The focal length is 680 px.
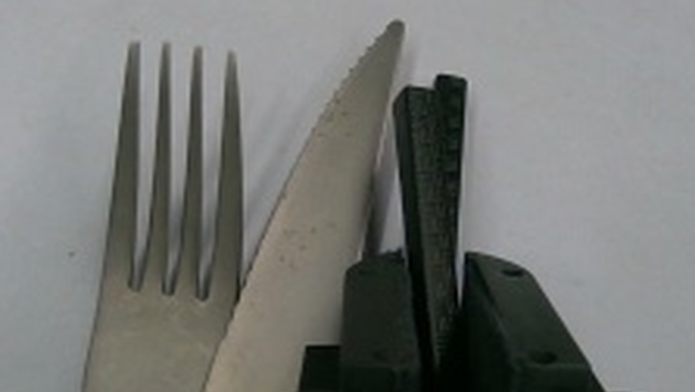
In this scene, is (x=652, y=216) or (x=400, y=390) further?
(x=652, y=216)

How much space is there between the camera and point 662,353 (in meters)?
0.106

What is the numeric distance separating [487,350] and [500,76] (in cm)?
7.2

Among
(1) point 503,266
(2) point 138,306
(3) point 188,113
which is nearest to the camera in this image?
(1) point 503,266

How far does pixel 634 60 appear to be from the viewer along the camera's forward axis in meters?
0.136

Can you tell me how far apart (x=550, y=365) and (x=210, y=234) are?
2.73 inches

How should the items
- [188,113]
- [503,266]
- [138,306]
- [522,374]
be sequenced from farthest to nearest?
[188,113] → [138,306] → [503,266] → [522,374]

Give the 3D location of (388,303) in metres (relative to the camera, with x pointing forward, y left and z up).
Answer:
(0.084, -0.005, -0.014)

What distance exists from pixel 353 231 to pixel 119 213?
0.042 metres

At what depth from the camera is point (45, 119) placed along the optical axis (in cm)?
13.4

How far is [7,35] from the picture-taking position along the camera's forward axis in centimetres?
14.5

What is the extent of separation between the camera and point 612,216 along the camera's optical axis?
11.9cm

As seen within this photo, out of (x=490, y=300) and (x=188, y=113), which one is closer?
(x=490, y=300)

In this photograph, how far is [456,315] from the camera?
91 millimetres

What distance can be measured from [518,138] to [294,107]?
4.3cm

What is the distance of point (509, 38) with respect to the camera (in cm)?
14.0

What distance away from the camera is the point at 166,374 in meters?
0.106

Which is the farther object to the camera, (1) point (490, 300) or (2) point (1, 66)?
(2) point (1, 66)

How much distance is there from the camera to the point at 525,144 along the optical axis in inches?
5.01

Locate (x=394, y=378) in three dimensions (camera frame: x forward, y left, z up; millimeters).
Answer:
(70, -5, -19)

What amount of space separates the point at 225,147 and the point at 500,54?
58 millimetres

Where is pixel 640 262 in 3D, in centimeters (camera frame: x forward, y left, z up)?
(11.4, -5.1, -1.2)

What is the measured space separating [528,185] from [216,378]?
64 millimetres
